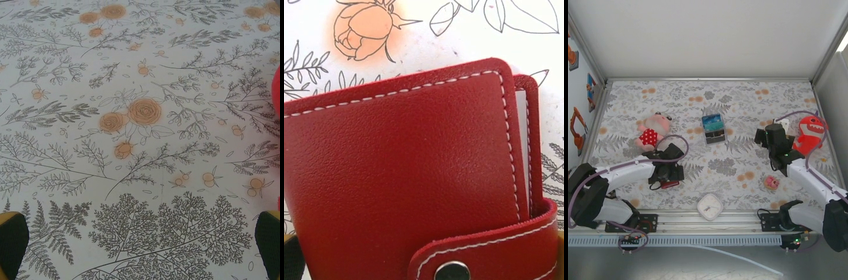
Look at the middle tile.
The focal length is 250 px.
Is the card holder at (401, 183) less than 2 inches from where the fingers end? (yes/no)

yes

